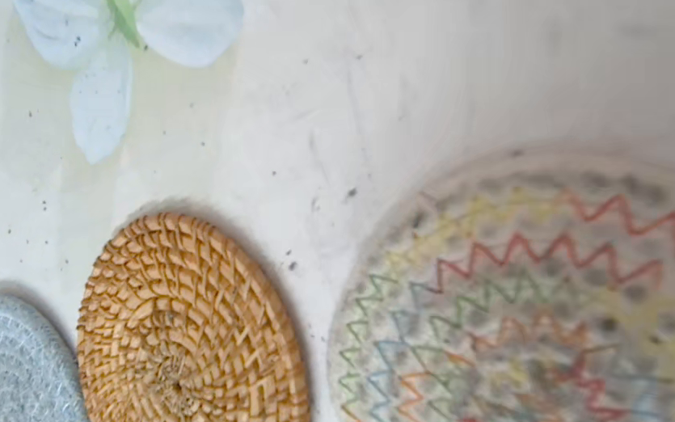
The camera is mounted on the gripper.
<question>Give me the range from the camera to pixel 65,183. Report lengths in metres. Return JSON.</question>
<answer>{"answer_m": 0.21}</answer>
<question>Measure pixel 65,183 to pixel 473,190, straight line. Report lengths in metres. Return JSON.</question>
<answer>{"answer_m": 0.16}</answer>
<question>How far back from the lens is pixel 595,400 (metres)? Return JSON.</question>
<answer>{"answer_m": 0.12}</answer>
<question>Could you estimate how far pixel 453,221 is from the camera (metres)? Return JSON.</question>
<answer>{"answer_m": 0.13}</answer>
